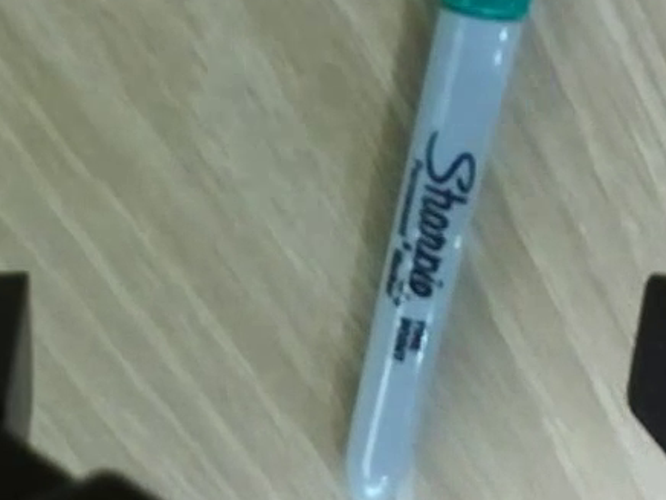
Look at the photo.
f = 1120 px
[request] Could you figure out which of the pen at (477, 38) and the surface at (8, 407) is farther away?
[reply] pen at (477, 38)
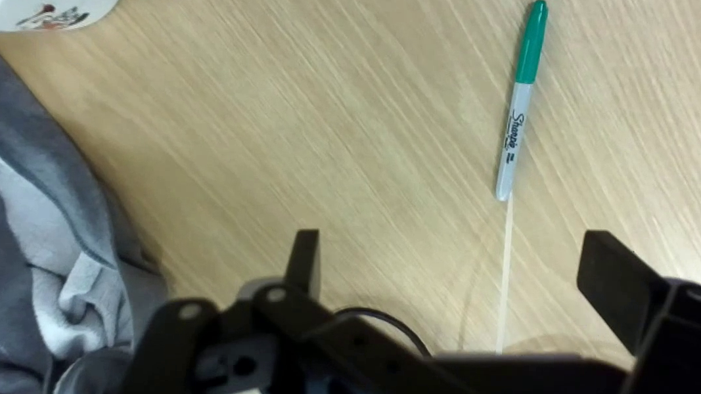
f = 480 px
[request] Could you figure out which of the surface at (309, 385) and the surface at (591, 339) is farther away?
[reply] surface at (591, 339)
